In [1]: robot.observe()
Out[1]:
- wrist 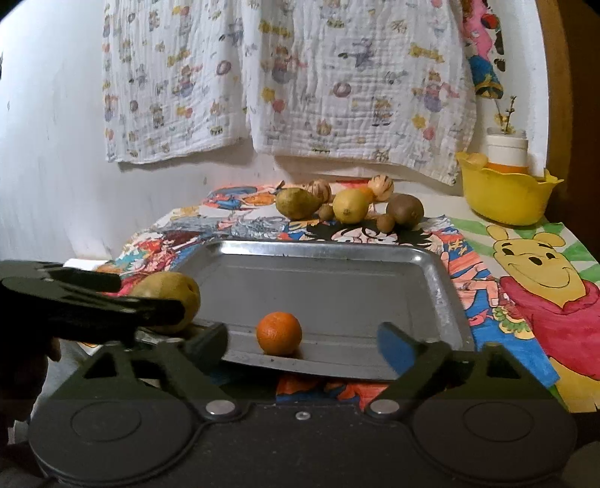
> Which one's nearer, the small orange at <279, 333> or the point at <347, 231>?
the small orange at <279, 333>
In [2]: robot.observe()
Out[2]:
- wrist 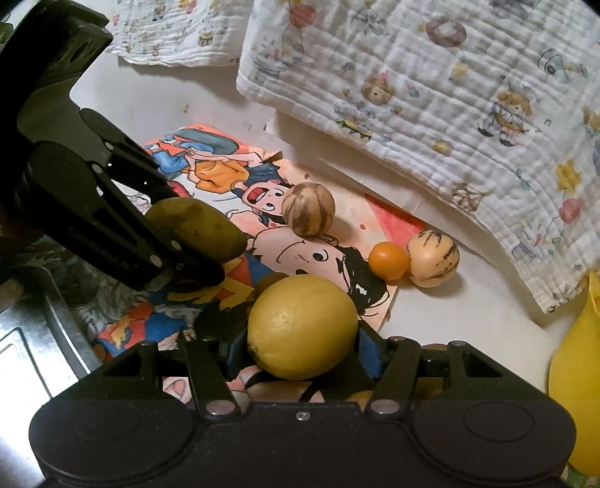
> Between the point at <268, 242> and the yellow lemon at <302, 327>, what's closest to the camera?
the yellow lemon at <302, 327>
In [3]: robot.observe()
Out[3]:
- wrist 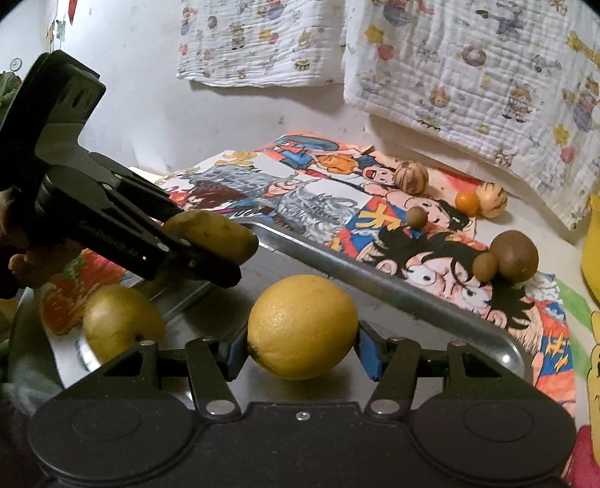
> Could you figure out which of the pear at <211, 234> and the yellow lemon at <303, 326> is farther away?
the pear
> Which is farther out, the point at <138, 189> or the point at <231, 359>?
the point at <138, 189>
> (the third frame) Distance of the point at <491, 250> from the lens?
24.6 cm
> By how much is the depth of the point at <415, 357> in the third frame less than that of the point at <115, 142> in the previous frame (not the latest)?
6.6 cm
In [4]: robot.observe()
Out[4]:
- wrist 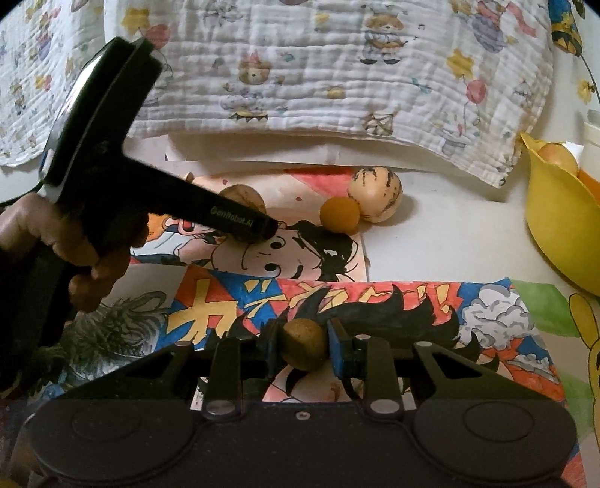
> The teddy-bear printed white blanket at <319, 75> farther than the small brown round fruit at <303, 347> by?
9.1 cm
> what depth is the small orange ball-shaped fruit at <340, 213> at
23.7 cm
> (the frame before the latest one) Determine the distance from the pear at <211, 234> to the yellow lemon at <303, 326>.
9.8 cm
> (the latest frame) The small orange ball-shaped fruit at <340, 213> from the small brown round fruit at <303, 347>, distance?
14.0 cm
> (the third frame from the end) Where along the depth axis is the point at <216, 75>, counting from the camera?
33.4 cm
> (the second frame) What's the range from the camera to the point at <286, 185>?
32.1 cm
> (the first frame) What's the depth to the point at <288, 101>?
49.8 cm
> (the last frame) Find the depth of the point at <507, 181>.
26.9 cm
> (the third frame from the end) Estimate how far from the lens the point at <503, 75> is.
15.3 cm
